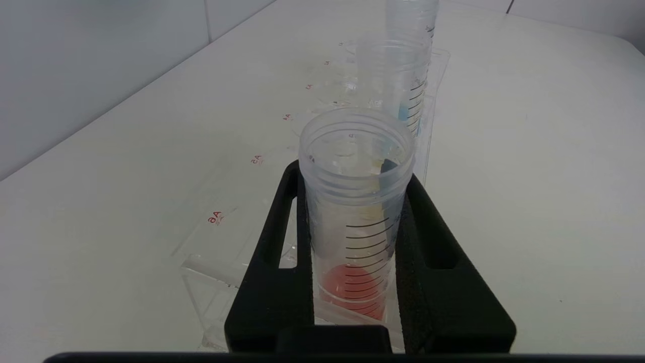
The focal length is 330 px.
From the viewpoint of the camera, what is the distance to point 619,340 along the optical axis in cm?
18.4

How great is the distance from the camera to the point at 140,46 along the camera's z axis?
0.972ft

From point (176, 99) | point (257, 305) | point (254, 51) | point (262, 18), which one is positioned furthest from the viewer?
point (262, 18)

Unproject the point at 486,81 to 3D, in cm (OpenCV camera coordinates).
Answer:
(20.8, -12.1, 40.2)

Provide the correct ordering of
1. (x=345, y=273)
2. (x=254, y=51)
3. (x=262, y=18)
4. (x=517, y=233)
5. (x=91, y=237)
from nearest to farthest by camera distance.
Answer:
(x=345, y=273) < (x=91, y=237) < (x=517, y=233) < (x=254, y=51) < (x=262, y=18)

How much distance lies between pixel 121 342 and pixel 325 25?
454 mm

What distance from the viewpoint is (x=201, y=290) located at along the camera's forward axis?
17.9 centimetres

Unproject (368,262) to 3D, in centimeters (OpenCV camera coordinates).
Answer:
(1.7, 2.9, 11.3)

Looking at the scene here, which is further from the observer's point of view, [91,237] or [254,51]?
[254,51]

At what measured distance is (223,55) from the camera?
0.374m

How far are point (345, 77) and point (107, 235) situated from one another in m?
0.279

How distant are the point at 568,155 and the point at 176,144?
0.357 metres

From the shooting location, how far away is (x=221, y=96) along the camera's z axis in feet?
1.037

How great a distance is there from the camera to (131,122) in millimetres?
274

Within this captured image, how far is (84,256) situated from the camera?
187 millimetres

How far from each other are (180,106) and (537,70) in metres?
0.461

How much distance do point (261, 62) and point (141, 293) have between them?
0.281m

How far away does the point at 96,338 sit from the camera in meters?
0.158

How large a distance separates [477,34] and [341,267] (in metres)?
0.547

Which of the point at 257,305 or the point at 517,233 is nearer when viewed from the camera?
the point at 257,305

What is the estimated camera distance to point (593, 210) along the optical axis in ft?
0.844

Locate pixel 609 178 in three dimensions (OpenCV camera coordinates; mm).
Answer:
(261, 0, 289)

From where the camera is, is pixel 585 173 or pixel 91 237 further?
pixel 585 173
